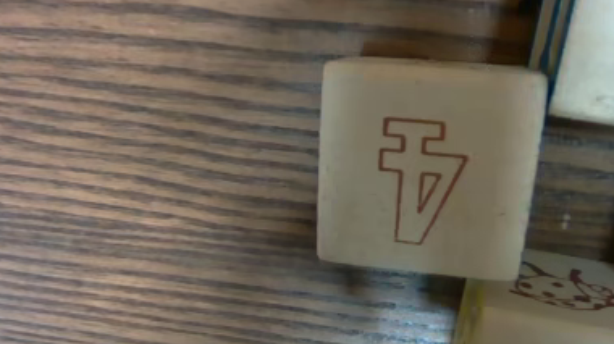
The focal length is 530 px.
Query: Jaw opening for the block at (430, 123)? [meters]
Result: The real-world width of the block at (430, 123) is close to 0.029 metres.
